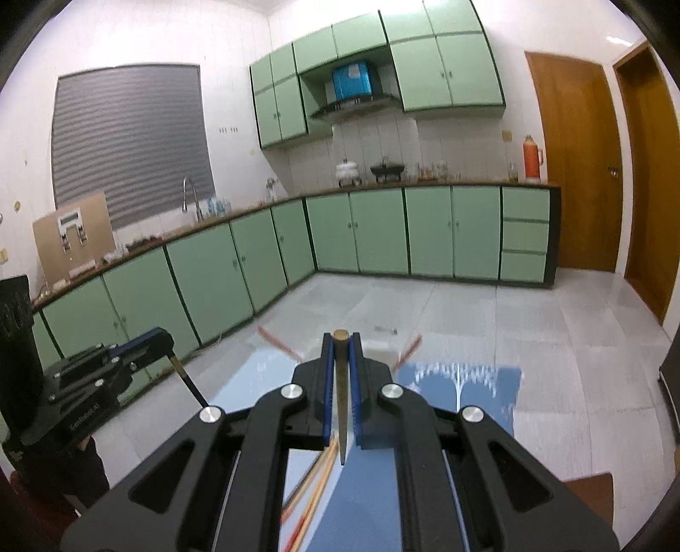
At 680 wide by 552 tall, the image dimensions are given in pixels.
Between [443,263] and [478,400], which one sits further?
[443,263]

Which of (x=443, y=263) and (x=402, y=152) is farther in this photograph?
(x=402, y=152)

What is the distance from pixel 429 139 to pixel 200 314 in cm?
232.5

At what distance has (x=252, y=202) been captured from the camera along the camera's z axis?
2450 mm

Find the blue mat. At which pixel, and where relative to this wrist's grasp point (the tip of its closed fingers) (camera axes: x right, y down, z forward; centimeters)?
[489, 395], offset (27.3, 18.1, 26.0)

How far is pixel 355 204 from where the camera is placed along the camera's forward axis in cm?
209.4

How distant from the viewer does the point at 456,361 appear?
1.163m

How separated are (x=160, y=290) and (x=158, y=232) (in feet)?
2.229

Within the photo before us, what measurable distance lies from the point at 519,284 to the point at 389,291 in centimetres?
104.1

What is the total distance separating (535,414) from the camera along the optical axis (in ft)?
2.412

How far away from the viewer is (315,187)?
281.6 centimetres

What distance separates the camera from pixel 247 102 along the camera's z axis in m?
2.179

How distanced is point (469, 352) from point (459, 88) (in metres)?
1.773

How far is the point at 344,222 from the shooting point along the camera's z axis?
2214 mm

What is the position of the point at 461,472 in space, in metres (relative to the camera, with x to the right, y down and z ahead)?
(0.033, 0.053, 0.051)

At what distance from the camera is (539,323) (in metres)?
1.241

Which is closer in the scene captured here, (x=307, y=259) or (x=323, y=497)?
(x=323, y=497)

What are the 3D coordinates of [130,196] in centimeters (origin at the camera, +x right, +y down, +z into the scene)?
(-156.8, -60.4, 139.7)

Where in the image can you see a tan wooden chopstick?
(341, 404)
